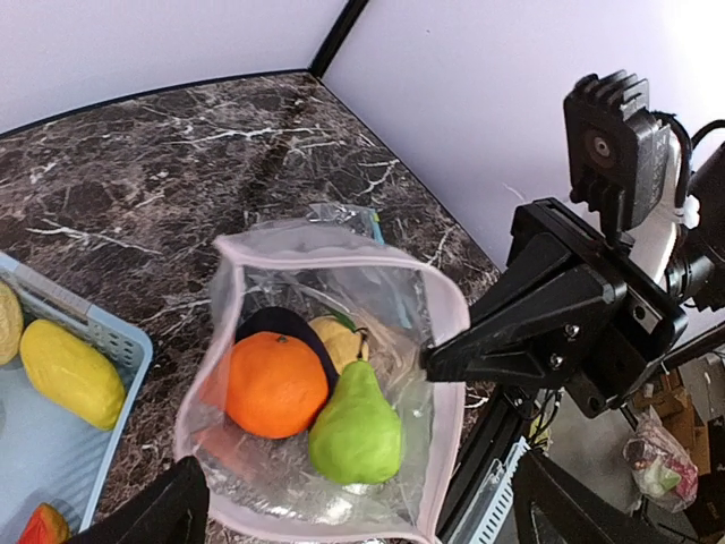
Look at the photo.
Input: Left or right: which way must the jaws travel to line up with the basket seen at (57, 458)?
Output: Left
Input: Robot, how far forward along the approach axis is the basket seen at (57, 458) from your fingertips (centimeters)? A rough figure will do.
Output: 9 cm
